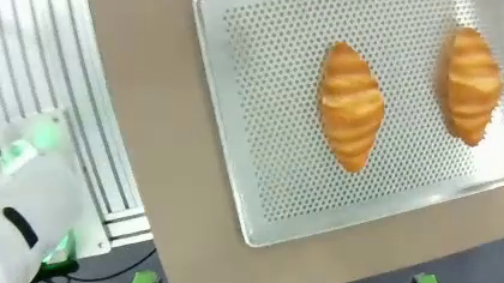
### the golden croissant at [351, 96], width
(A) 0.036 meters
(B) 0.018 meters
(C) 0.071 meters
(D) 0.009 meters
(C)

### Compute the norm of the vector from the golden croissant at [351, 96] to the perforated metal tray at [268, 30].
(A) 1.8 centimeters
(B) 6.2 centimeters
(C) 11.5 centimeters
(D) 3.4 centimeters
(C)

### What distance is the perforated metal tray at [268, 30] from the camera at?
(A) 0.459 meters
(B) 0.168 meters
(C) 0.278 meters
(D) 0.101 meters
(A)

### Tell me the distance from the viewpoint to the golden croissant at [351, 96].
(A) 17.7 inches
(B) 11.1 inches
(A)

